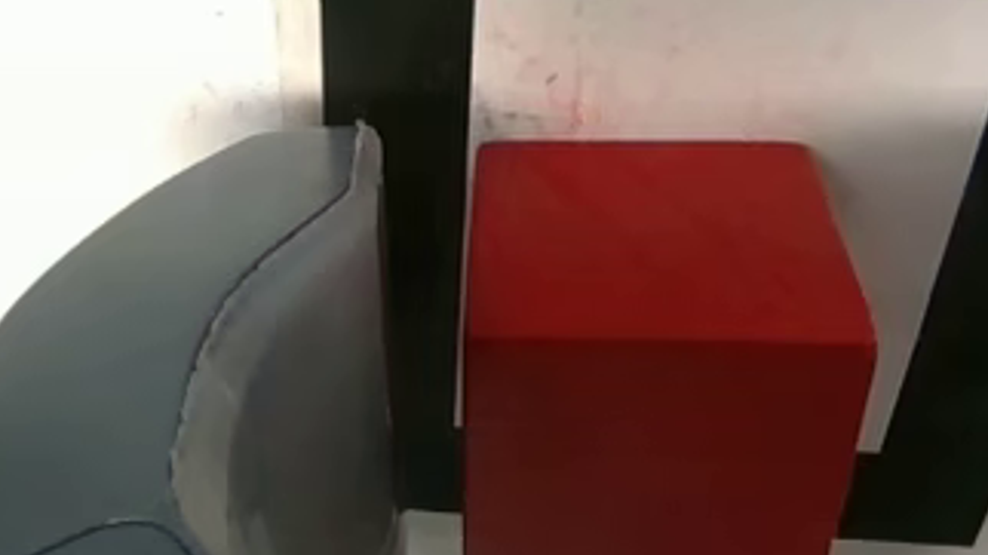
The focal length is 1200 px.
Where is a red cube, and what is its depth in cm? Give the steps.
Pixel: (670, 348)
Endpoints: (464, 376), (869, 381)
Size in the image = sqrt((869 - 464)^2 + (381 - 376)^2) = 405 px
True size ≈ 3.9 cm
Depth = focal length * true size / size in the image = 1200 * 3.9 / 405 = 11.6 cm
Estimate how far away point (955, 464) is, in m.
0.171
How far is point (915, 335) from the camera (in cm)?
15.9
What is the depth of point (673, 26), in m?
0.138
